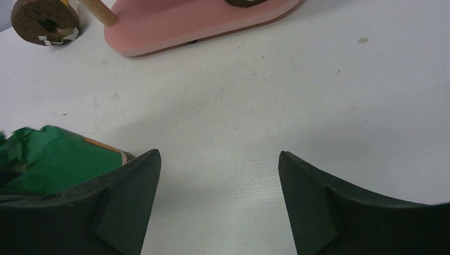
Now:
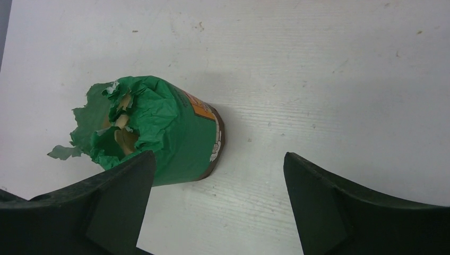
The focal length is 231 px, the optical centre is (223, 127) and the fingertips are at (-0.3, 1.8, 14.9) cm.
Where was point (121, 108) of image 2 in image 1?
[15, 156]
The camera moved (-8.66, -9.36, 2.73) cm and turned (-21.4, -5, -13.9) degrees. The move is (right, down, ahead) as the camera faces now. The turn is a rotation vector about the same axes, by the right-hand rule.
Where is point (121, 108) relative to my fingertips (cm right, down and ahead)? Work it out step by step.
Same point in image 1: (15, 156)
Lens distortion: small
Corrected for the turn = (15, 156) rotated by (21.4, 5, 13.9) degrees = (47, 21)
Parallax in y = 21 - 108 = -87 px
Pixels from centre = 21 - 127 = -106 px
Depth = (focal length × move down - pixels from centre × move ahead) / parallax = (231 × (-9.36) - (-106) × 2.73) / (-87) = (-2162.16 - (-289.38)) / (-87) = -1872.78 / (-87) = 21.5 cm
Right of the camera = (x - centre x) × depth / focal length = (121 - 223) × 21.5 / 231 = -9.5 cm
Down from the camera = (y - centre y) × depth / focal length = (108 - 127) × 21.5 / 231 = -1.8 cm
Offset = (right, down, depth) - fingertips = (-9.5, -1.8, 21.5) - (-0.3, 1.8, 14.9) = (-9.2, -3.6, 6.6) cm
Between the fingers? no
